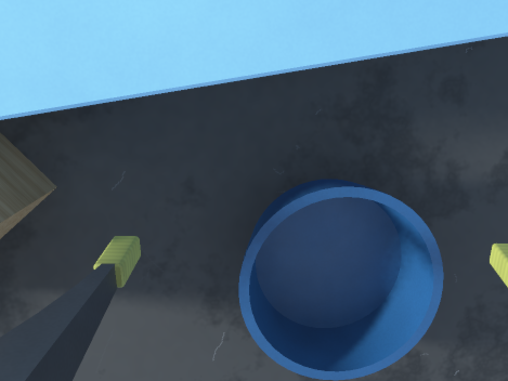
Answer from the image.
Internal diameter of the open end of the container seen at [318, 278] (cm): 6.8 cm
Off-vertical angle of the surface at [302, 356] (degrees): 6 degrees
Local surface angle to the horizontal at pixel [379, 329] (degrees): 83 degrees
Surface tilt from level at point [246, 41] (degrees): 0 degrees
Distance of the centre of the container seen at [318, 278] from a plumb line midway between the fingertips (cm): 2.8 cm
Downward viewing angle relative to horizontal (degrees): 77 degrees
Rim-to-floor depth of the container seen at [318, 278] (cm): 2.8 cm
